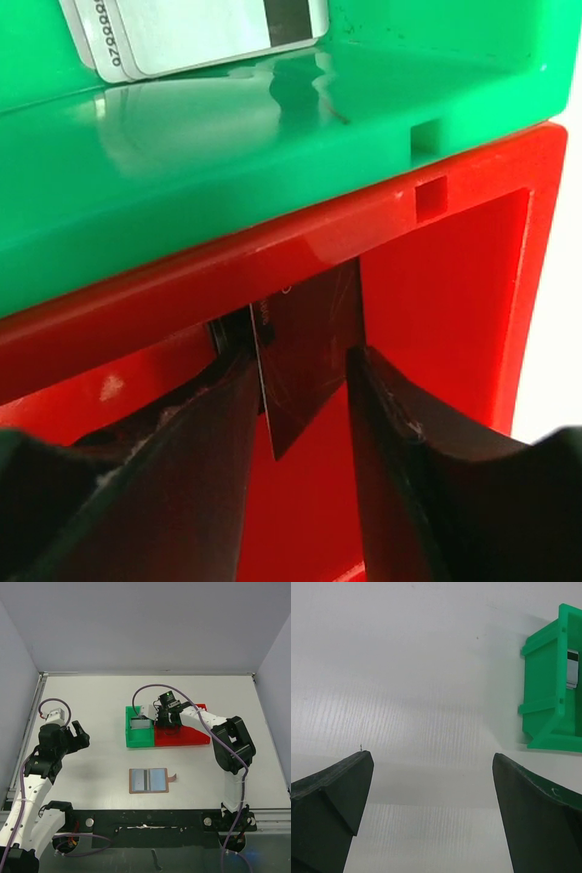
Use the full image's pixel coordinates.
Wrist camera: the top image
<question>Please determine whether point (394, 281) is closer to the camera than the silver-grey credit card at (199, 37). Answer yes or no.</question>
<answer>No.</answer>
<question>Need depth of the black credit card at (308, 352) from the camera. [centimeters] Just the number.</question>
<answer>16.6</answer>
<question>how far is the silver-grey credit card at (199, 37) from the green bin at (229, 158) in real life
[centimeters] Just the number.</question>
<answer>6.5</answer>
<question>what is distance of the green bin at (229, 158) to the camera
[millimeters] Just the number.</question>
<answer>69</answer>
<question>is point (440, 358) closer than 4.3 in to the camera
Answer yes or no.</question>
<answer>No.</answer>
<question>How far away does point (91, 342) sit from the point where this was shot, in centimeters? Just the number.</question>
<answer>6.5</answer>
